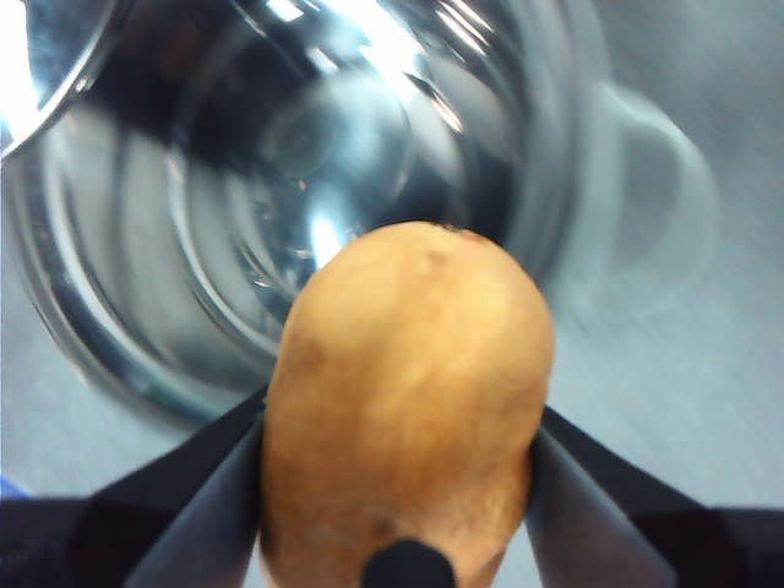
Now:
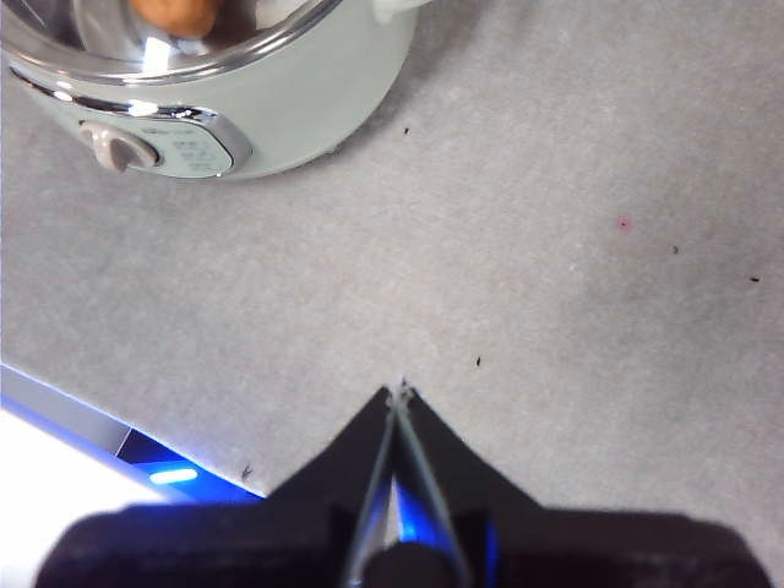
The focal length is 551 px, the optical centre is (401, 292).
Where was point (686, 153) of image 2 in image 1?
out of view
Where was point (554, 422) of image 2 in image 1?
out of view
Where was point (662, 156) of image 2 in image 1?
out of view
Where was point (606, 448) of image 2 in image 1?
out of view
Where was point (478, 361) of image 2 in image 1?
out of view
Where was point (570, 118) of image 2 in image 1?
out of view
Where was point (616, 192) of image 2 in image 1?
out of view
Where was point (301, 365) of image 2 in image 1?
out of view
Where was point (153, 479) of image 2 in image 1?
out of view
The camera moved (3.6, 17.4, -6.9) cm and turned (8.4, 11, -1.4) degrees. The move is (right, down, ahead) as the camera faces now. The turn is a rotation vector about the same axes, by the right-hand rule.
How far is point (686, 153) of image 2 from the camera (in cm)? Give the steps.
Same point in image 1: out of view, so can't triangulate
Depth by eye: about 38.1 cm
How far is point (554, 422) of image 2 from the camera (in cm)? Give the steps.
Same point in image 1: out of view, so can't triangulate
Depth by eye: about 35.5 cm
